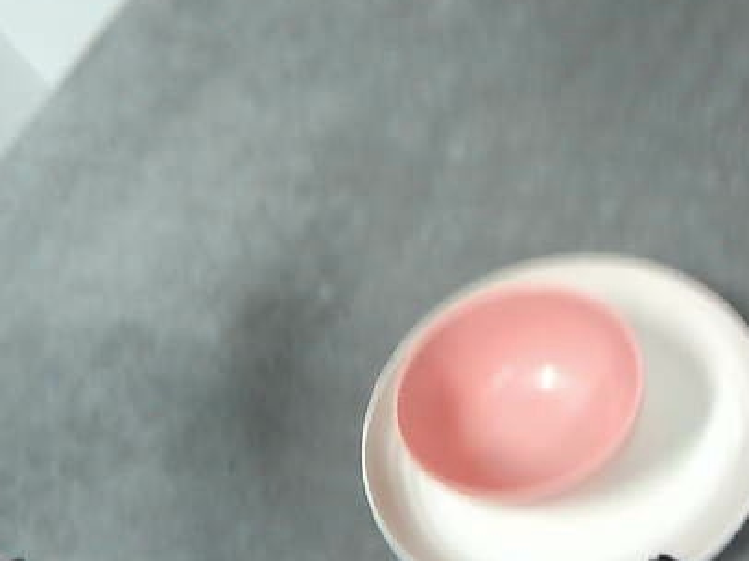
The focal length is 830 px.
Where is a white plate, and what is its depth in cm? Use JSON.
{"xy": [565, 558], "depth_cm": 40.2}
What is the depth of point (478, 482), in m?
0.412
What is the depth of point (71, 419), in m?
0.612
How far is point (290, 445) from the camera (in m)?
0.511
